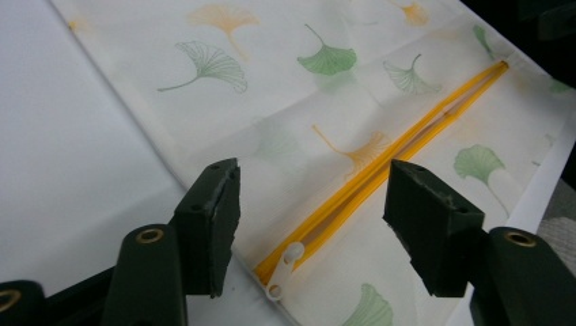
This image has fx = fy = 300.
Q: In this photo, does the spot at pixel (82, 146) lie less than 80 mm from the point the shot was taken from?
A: No.
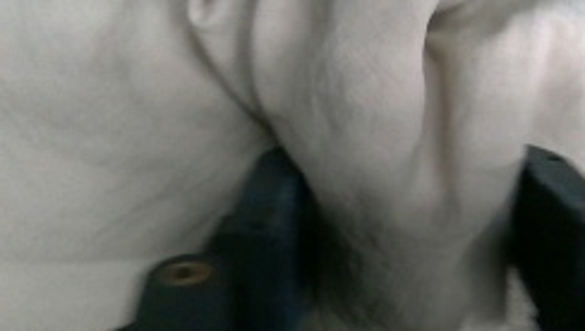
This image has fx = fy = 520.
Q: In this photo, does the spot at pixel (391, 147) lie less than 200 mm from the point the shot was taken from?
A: Yes.
